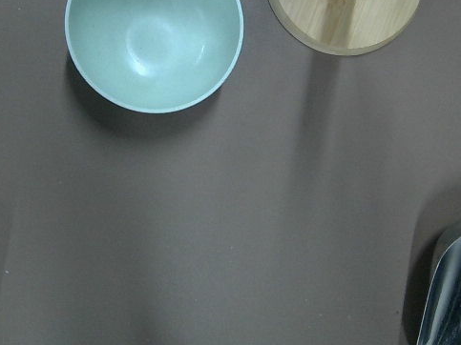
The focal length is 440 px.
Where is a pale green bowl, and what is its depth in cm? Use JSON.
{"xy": [154, 24], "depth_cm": 37.9}
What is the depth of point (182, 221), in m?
0.385
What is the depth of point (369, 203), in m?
0.402
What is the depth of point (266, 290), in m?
0.390
